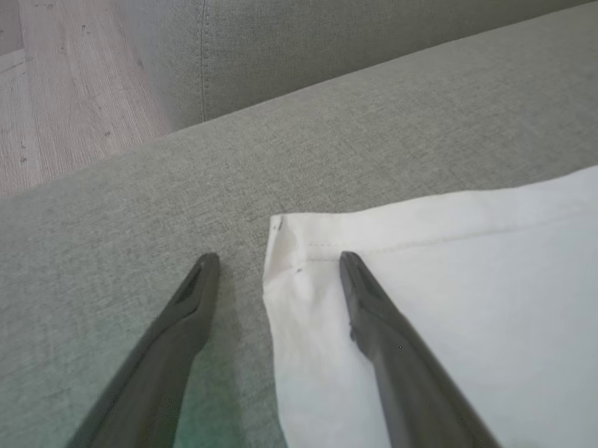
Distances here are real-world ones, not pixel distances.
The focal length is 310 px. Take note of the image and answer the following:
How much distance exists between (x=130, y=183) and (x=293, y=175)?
2.67 inches

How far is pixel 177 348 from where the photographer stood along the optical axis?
0.068m

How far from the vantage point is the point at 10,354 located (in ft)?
0.291

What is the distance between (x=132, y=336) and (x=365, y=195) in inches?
3.77

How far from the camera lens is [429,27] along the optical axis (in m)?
0.318

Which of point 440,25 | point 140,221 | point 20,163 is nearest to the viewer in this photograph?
point 140,221

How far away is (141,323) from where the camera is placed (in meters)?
0.095

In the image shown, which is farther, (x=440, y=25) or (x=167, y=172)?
(x=440, y=25)

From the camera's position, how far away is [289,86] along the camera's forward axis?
0.961ft

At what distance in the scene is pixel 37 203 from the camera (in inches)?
4.59

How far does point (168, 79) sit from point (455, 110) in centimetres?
27.1

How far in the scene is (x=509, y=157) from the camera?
0.129m

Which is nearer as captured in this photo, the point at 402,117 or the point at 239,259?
the point at 239,259

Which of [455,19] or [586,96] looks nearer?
[586,96]

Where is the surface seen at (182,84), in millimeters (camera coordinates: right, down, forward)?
(-112, -135, 291)

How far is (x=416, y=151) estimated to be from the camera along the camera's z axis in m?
0.132

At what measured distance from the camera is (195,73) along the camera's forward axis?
0.907 ft

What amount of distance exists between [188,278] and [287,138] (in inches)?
3.02

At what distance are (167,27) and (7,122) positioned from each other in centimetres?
55.8

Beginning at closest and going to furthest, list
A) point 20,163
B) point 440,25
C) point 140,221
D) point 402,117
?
point 140,221 → point 402,117 → point 440,25 → point 20,163

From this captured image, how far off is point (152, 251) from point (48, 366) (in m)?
0.049

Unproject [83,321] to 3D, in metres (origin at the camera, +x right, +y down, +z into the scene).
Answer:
(-0.072, 0.033, 0.095)

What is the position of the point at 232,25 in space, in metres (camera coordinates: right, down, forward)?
(-0.055, -0.163, 0.249)
